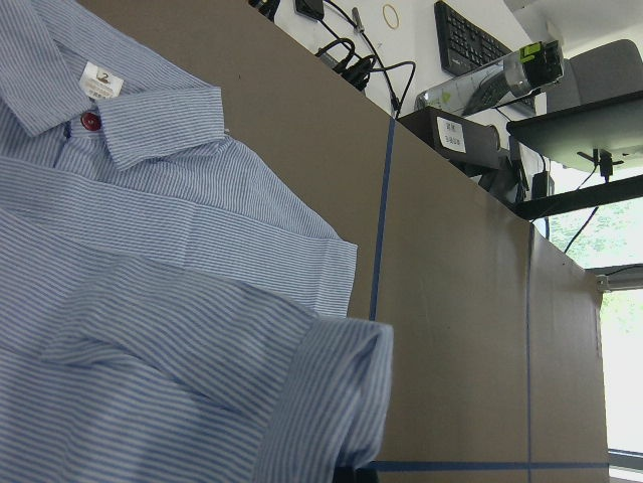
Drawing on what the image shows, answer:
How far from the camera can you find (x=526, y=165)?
1.140 m

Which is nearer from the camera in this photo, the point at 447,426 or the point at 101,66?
the point at 101,66

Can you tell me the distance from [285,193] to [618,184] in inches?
28.94

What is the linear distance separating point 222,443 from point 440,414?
395mm

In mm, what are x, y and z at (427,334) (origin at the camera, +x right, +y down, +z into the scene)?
(129, 110, 572)

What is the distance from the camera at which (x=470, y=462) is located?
1.964ft

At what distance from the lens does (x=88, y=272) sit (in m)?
0.295

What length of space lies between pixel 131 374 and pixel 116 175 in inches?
5.85

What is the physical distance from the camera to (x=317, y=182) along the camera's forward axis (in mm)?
475

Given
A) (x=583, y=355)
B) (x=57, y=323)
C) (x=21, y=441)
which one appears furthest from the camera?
(x=583, y=355)

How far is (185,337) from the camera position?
259 millimetres

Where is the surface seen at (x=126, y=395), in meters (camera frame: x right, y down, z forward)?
(-0.103, 0.080, 0.246)

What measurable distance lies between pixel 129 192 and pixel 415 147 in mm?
397

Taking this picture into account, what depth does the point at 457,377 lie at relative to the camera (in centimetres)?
60.6

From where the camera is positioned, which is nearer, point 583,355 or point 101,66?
point 101,66

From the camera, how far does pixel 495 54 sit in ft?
3.591

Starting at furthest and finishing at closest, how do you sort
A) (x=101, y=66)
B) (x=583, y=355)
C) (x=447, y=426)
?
(x=583, y=355), (x=447, y=426), (x=101, y=66)

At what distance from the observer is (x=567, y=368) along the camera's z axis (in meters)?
0.886

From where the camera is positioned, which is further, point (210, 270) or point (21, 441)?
point (210, 270)

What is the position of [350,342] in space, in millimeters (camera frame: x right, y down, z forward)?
(11, 38, 182)

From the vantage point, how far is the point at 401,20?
847 mm

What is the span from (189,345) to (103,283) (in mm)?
78

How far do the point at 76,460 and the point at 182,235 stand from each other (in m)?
0.166
